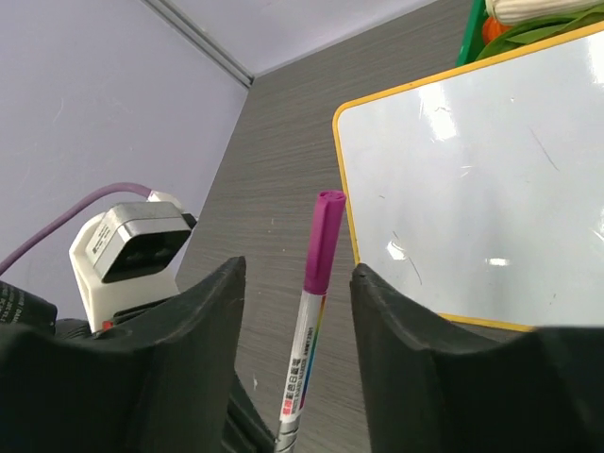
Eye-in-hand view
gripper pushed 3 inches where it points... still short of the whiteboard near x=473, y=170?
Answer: yep
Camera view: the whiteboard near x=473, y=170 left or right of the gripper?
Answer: right
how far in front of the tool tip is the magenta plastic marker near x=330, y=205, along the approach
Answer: about 1.8 centimeters
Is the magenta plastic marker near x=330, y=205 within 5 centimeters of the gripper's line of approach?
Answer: yep
